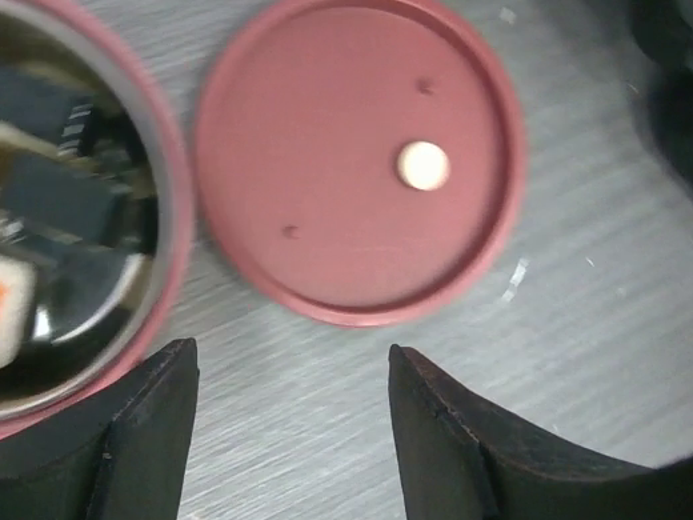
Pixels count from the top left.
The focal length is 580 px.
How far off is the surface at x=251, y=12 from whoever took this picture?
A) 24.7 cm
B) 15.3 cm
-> A
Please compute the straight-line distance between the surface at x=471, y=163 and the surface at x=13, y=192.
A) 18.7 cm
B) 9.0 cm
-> A
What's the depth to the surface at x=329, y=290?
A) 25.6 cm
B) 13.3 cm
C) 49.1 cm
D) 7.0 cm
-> A
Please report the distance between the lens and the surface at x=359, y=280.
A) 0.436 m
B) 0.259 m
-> B
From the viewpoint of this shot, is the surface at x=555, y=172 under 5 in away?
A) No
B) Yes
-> A
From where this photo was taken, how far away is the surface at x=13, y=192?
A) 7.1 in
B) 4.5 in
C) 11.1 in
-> A
